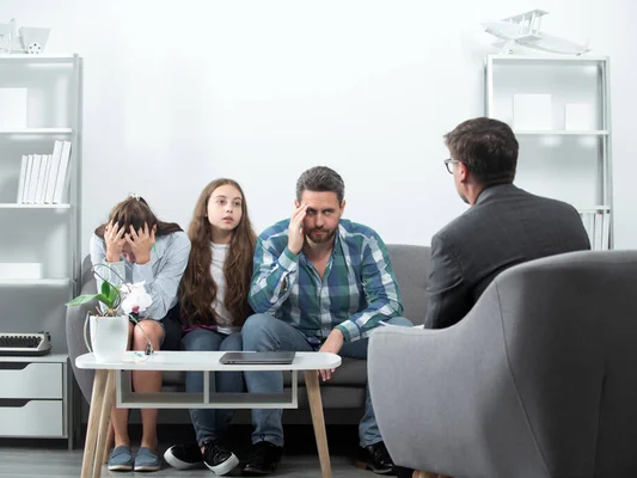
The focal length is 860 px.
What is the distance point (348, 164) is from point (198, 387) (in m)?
1.49

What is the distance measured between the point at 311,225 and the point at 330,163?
3.35 feet

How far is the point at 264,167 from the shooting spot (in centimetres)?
427

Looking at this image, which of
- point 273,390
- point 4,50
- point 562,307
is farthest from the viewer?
point 4,50

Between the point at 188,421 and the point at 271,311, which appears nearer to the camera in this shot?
the point at 271,311

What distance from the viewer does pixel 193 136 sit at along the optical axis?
13.9ft

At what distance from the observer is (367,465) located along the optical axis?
131 inches

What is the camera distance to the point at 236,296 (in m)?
3.61

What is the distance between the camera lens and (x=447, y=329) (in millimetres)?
2085

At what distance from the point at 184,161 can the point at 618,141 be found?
217 centimetres

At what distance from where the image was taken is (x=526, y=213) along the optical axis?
2.16 m

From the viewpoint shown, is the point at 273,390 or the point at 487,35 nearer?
the point at 273,390

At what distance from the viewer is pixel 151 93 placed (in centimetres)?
425

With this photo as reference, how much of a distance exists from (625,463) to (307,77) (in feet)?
9.17

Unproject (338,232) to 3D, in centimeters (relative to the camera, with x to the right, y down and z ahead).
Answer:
(8, -3, 349)

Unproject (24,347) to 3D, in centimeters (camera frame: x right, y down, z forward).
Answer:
(-129, 47, 377)

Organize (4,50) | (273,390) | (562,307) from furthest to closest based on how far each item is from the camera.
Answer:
(4,50)
(273,390)
(562,307)

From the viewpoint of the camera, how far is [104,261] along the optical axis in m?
3.52

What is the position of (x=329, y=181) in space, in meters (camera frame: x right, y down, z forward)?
(0.04, -0.22, 3.27)

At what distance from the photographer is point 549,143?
4330mm

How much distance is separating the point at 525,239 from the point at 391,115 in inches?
89.4

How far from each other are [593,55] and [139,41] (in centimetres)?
222

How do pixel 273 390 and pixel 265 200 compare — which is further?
pixel 265 200
